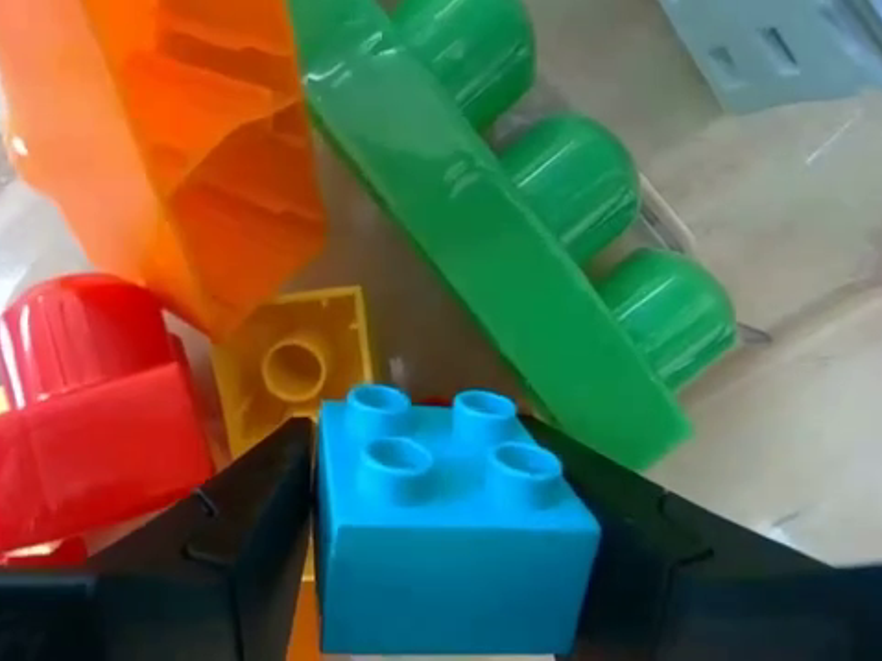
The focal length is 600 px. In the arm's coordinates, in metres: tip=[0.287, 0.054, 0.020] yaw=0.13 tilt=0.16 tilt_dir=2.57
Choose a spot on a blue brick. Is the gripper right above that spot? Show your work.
Blue brick: pixel (445, 519)
Spot straight below the gripper: (412, 439)
Gap right in the picture: about 0.005 m
Gap up in the picture: about 0.007 m, ignoring height (the point only appears below the landing spot because of the viewpoint)
Picture right, in the arm's axes = (cos(yaw), sin(yaw)) = (cos(0.13), sin(0.13)) = (0.992, 0.130)
Picture up, in the arm's axes = (-sin(yaw), cos(yaw)) = (-0.130, 0.992)
Move = gap right * picture right + gap up * picture up = 0.005 * (0.992, 0.130) + 0.007 * (-0.130, 0.992) = (0.004, 0.008) m
Goal = tip + move = (0.287, 0.054) + (0.004, 0.008) = (0.291, 0.062) m
Distance to move = sqrt(0.004^2 + 0.008^2) = 0.009 m
Lined up (within 0.02 m)? 0.009 < 0.02, so yes
